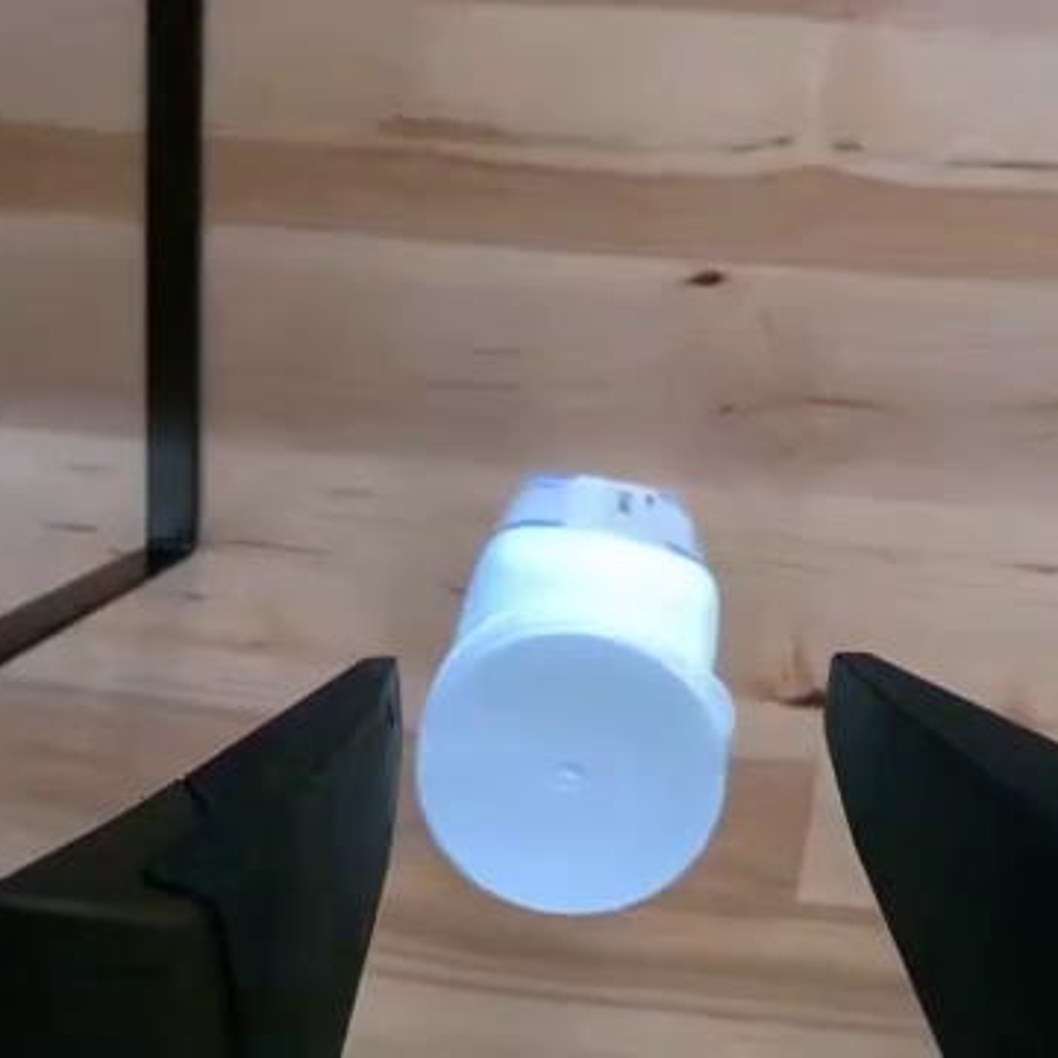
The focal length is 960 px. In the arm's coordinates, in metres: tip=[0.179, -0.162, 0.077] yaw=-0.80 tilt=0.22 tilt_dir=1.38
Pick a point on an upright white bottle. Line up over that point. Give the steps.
Upright white bottle: pixel (571, 739)
Where the gripper would land: (633, 669)
Offset right in the image ≈ -0.008 m
Offset up in the image ≈ -0.009 m
Image right, in the arm's axes = (cos(yaw), sin(yaw)) = (cos(-0.80), sin(-0.80)) = (0.697, -0.717)
Image up, in the arm's axes = (-sin(yaw), cos(yaw)) = (0.717, 0.697)
Move = offset right × image right + offset up × image up = -0.008 × (0.697, -0.717) + (-0.009) × (0.717, 0.697) = (-0.012, -0.001) m
New position = tip + move = (0.179, -0.162) + (-0.012, -0.001) = (0.167, -0.163) m
Distance to move = √((-0.012)² + (-0.001)²) = 0.012 m
Lined up before the move (within 0.02 m)? 0.012 < 0.02, so yes
